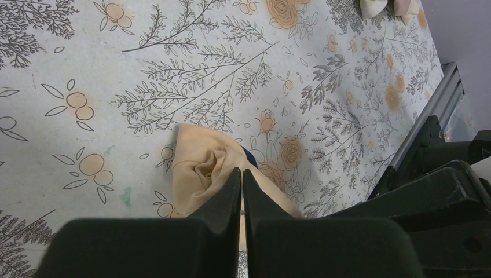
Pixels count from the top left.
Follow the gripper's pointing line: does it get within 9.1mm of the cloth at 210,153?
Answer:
No
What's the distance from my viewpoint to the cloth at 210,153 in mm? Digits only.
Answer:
159
